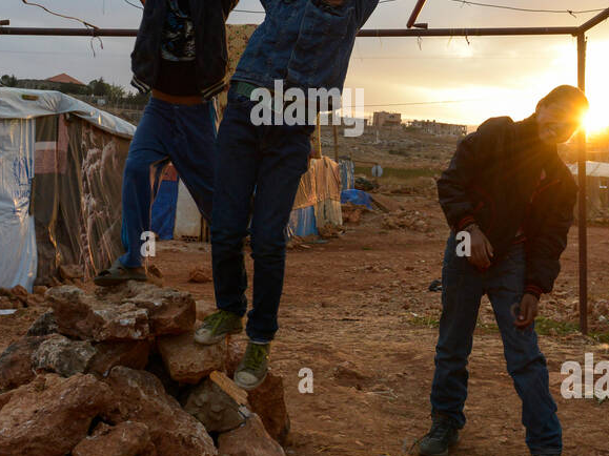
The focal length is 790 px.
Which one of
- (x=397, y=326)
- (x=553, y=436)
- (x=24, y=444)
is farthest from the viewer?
(x=397, y=326)

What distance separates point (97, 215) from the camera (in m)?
13.8

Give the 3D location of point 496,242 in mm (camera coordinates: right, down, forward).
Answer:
(1041, 71, 4302)

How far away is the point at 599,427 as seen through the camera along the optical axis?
5.33 m

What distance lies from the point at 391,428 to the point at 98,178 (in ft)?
31.8

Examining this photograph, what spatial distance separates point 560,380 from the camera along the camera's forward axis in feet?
21.6

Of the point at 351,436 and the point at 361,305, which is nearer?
the point at 351,436

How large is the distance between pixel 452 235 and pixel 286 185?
1157mm

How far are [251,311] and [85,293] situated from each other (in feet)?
3.16

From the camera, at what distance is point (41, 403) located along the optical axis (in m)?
3.59

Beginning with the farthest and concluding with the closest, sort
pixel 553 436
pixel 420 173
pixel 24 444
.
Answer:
pixel 420 173
pixel 553 436
pixel 24 444

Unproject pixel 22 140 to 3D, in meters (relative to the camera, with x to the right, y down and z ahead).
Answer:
(-4.20, -1.32, 11.74)

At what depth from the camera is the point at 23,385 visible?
414cm

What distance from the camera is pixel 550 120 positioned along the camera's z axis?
422 centimetres

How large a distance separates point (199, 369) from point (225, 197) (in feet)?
3.14

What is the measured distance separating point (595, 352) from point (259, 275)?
17.1 ft

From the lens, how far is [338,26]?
3.42m

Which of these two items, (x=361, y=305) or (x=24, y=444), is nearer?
(x=24, y=444)

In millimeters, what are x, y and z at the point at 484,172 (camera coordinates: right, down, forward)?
(976, -304, 4284)

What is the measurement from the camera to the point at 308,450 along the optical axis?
15.4 ft

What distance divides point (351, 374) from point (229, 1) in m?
3.58

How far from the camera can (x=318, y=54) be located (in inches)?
135

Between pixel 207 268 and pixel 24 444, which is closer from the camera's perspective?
pixel 24 444
